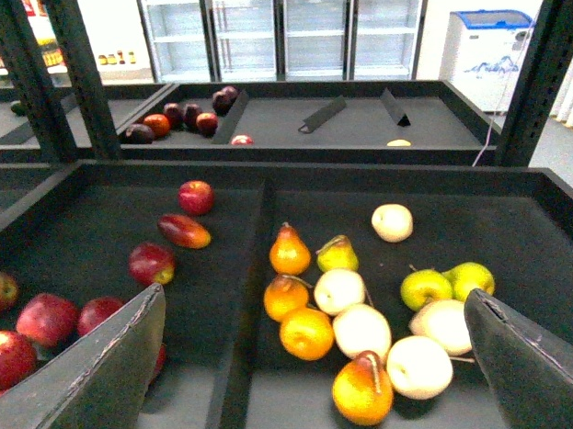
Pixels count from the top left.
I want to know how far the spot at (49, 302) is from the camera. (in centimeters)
56.0 centimeters.
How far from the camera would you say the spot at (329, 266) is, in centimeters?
66.8 centimeters.
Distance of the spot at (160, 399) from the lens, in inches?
19.6 inches.
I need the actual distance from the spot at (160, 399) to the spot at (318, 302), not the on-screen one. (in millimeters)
270 millimeters.
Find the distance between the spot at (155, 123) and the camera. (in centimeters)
127.7 centimeters.
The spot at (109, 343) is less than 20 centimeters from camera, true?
Yes.
